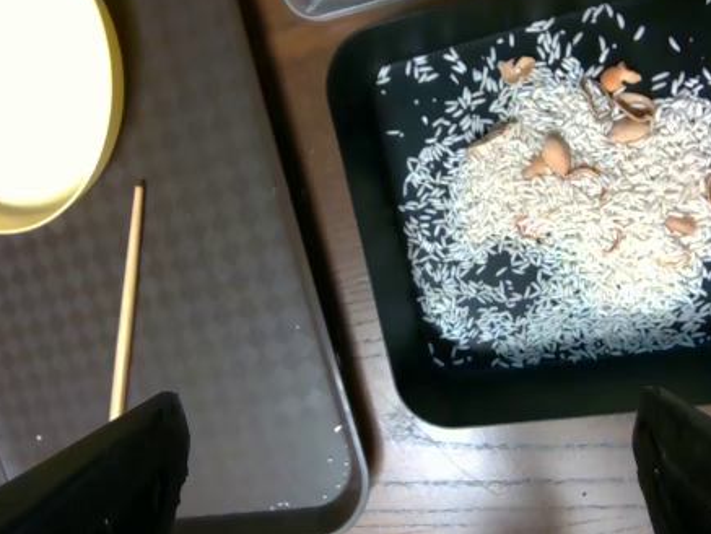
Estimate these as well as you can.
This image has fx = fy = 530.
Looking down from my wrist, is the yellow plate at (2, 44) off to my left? yes
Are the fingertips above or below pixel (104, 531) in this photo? In the photo, the fingertips are above pixel (104, 531).
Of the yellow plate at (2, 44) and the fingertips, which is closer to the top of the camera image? The yellow plate at (2, 44) is closer to the top edge than the fingertips.
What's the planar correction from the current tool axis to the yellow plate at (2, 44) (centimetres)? The gripper should go 24.0 cm left and 4.9 cm up.
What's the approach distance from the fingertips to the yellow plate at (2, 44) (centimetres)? Around 26.1 cm to go.
